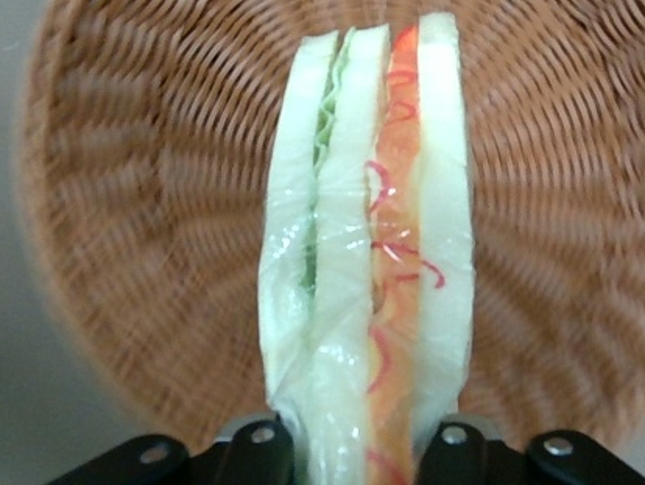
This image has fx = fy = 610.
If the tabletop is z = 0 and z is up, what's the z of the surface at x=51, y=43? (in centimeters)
The surface at x=51, y=43 is 5.3 cm above the tabletop.
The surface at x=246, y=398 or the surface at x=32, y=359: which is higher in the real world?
Of the surface at x=246, y=398 and the surface at x=32, y=359, the surface at x=246, y=398 is higher.
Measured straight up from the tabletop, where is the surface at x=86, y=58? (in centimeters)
The surface at x=86, y=58 is 4.2 cm above the tabletop.
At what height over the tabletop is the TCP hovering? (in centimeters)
To bring its tips level with the tabletop, the hand must descend 13.8 cm.
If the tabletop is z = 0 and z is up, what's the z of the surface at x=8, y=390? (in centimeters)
Relative to the tabletop, the height of the surface at x=8, y=390 is 0.0 cm.
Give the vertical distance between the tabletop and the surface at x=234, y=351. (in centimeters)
Measured up from the tabletop, the surface at x=234, y=351 is at 2.0 cm.
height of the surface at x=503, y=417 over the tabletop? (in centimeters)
Measured up from the tabletop, the surface at x=503, y=417 is at 3.2 cm.
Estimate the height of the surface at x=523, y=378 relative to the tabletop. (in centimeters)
The surface at x=523, y=378 is 2.2 cm above the tabletop.
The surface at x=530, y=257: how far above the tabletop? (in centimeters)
Relative to the tabletop, the height of the surface at x=530, y=257 is 1.5 cm.
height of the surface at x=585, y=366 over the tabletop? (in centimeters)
The surface at x=585, y=366 is 3.4 cm above the tabletop.
